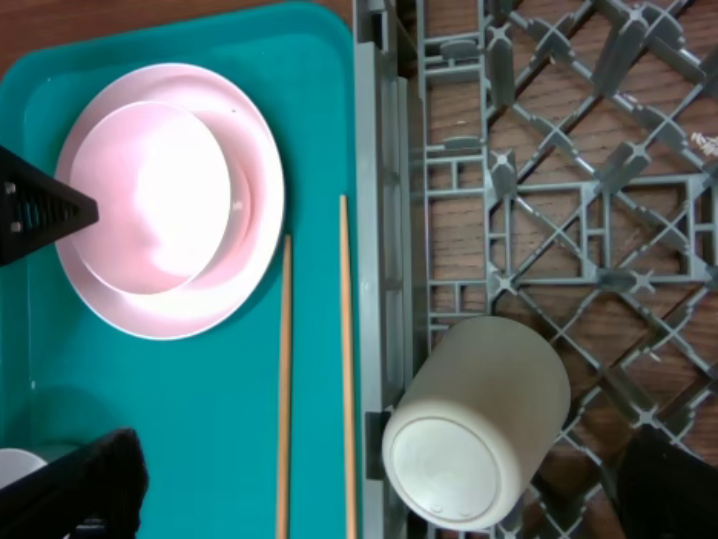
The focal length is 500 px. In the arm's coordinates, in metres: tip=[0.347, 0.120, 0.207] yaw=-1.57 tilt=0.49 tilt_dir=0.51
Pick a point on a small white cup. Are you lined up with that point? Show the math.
Small white cup: pixel (476, 423)
Going straight down, the gripper lands at: (453, 351)
Offset right in the picture ≈ 0.013 m
Offset up in the picture ≈ -0.020 m
Picture right, in the arm's axes = (cos(yaw), sin(yaw)) = (cos(-1.57), sin(-1.57)) = (0.001, -1.000)
Picture up, in the arm's axes = (-sin(yaw), cos(yaw)) = (1.000, 0.001)
Move = offset right × picture right + offset up × picture up = 0.013 × (0.001, -1.000) + (-0.020) × (1.000, 0.001) = (-0.020, -0.013) m
Target = tip + move = (0.347, 0.120) + (-0.020, -0.013) = (0.327, 0.107) m
Length of the move = √((-0.020)² + (-0.013)²) = 0.024 m
Lined up (within 0.02 m)? 0.024 ≥ 0.02, so no
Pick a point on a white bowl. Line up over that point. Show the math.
White bowl: pixel (163, 194)
Going straight down, the gripper lands at: (453, 351)
Offset right in the picture ≈ -0.212 m
Offset up in the picture ≈ 0.088 m
Picture right, in the arm's axes = (cos(yaw), sin(yaw)) = (cos(-1.57), sin(-1.57)) = (0.001, -1.000)
Picture up, in the arm's axes = (-sin(yaw), cos(yaw)) = (1.000, 0.001)
Move = offset right × picture right + offset up × picture up = -0.212 × (0.001, -1.000) + 0.088 × (1.000, 0.001) = (0.088, 0.212) m
Target = tip + move = (0.347, 0.120) + (0.088, 0.212) = (0.435, 0.332) m
Length of the move = √(0.088² + 0.212²) = 0.230 m
Lined up before moving (within 0.02 m)? 0.230 ≥ 0.02, so no
